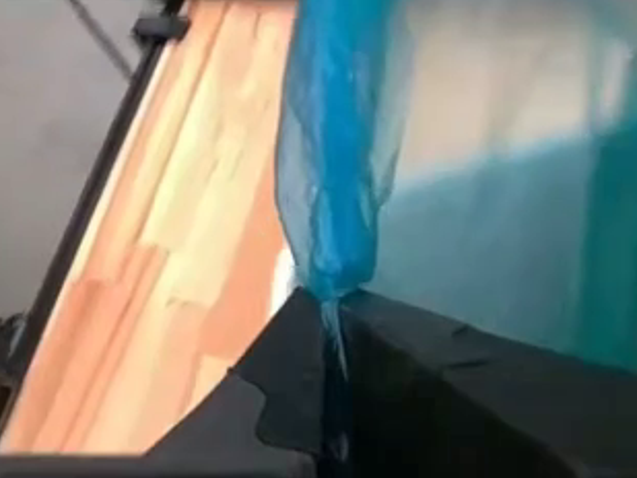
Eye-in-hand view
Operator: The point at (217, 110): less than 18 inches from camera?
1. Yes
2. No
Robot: 2
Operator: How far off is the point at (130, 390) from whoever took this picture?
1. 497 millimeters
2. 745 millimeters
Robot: 1
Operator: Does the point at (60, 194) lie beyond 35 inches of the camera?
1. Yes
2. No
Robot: 1
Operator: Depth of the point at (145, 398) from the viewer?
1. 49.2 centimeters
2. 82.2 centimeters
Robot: 1
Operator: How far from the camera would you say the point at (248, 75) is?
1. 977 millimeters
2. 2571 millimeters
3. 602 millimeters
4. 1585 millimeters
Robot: 3
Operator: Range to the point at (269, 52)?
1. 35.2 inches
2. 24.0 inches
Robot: 2
